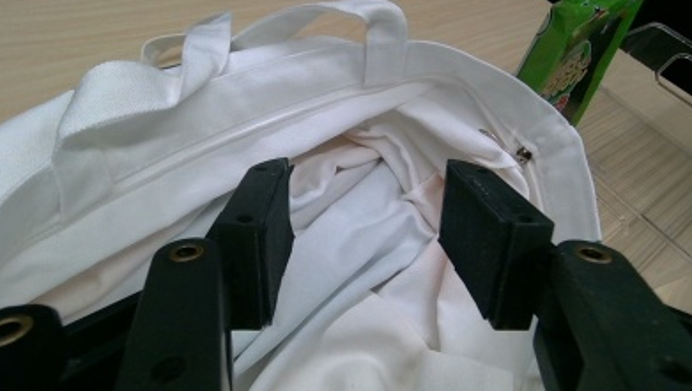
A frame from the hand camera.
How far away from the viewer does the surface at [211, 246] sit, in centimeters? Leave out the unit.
8

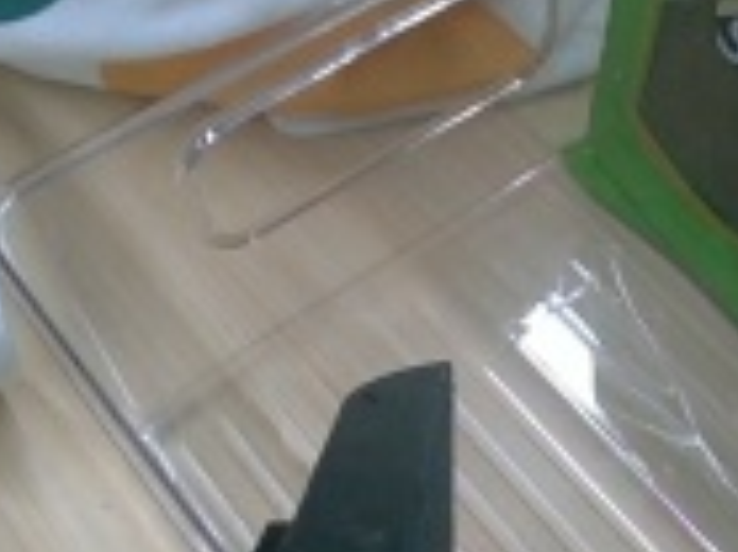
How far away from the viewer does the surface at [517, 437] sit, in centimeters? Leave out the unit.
24

